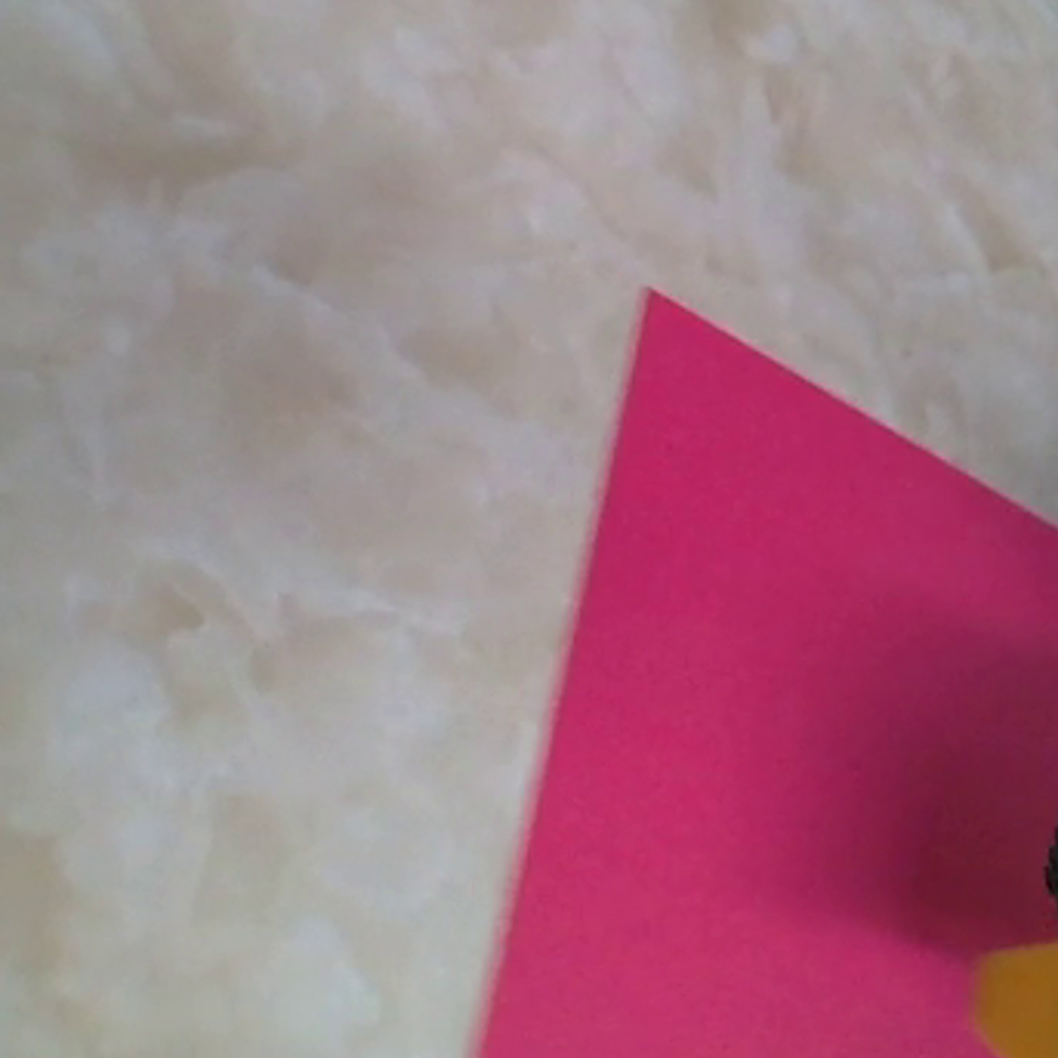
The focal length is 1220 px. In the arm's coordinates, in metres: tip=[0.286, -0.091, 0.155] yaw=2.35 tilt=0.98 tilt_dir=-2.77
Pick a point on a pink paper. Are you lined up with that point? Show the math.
Pink paper: pixel (840, 673)
Going straight down, the gripper lands at: (38, 851)
Gap right in the picture ≈ 0.193 m
Gap up in the picture ≈ 0.046 m
Picture right, in the arm's axes = (cos(yaw), sin(yaw)) = (cos(2.35), sin(2.35)) = (-0.703, 0.711)
Picture up, in the arm's axes = (-sin(yaw), cos(yaw)) = (-0.711, -0.703)
Move = gap right × picture right + gap up × picture up = 0.193 × (-0.703, 0.711) + 0.046 × (-0.711, -0.703) = (-0.168, 0.105) m
Goal = tip + move = (0.286, -0.091) + (-0.168, 0.105) = (0.118, 0.014) m
Length of the move = √((-0.168)² + 0.105²) = 0.198 m
Lined up (within 0.02 m)? 0.198 ≥ 0.02, so no
